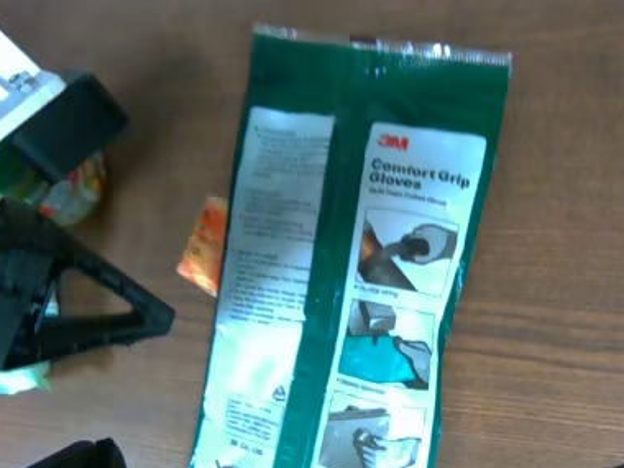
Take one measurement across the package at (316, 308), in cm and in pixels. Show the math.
Physical size: about 12.7 cm
Edges: (218, 292), (448, 330)
Size in pixels = sqrt((448 - 218)^2 + (330 - 292)^2) = 233 px
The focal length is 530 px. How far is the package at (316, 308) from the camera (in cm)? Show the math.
Distance from the camera = focal length * physical size / size in pixels = 530 * 12.7 / 233 = 28.9 cm
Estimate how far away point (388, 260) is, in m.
0.27
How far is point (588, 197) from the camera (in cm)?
27.4
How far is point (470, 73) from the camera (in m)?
0.28
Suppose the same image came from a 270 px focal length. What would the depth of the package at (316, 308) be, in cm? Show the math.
Distance from the camera = focal length * physical size / size in pixels = 270 * 12.7 / 233 = 14.7 cm
